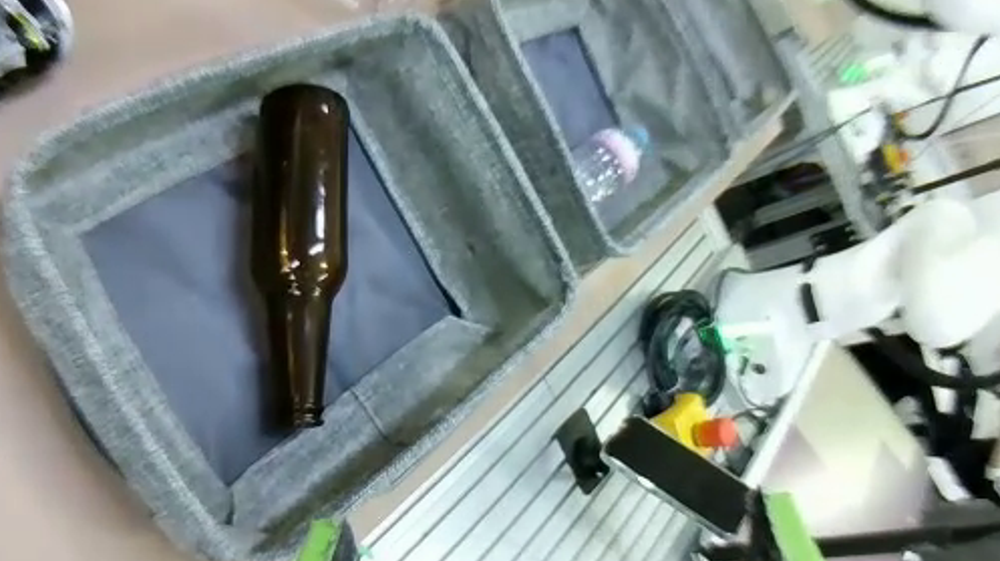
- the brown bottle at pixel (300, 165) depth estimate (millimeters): 399
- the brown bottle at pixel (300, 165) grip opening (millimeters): 53
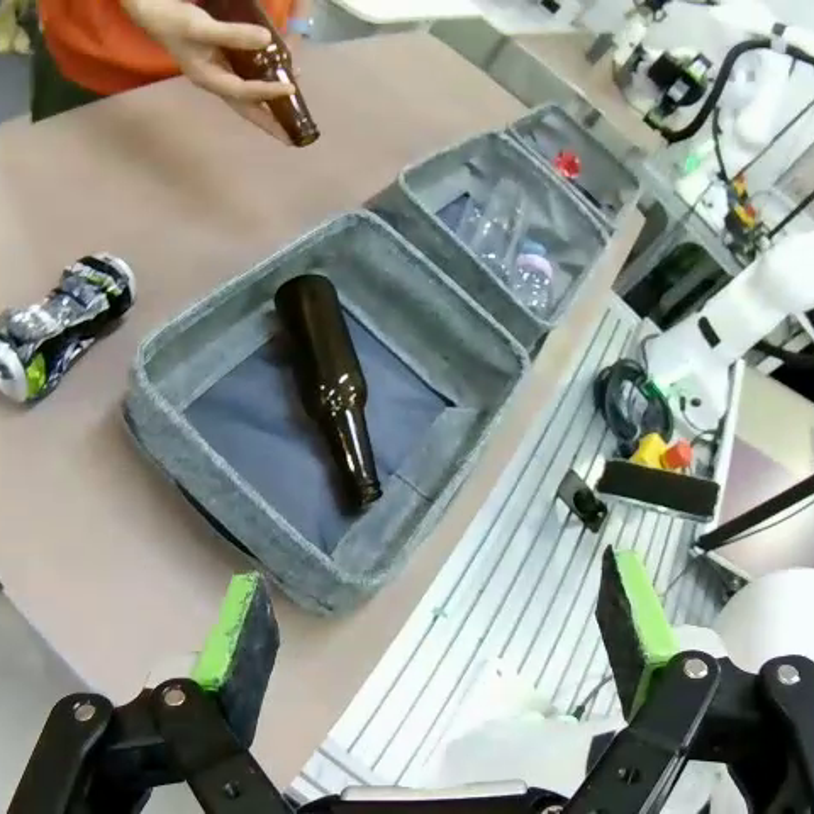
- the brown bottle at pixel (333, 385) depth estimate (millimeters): 478
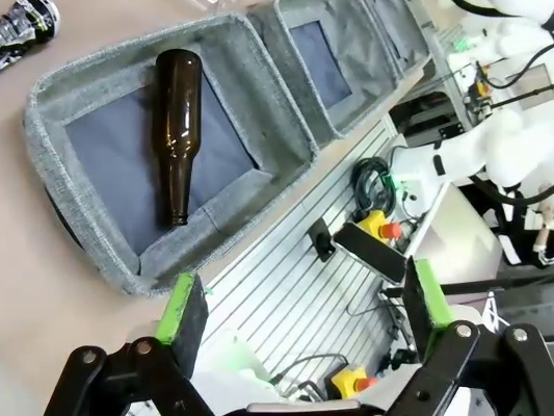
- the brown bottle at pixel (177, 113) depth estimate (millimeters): 401
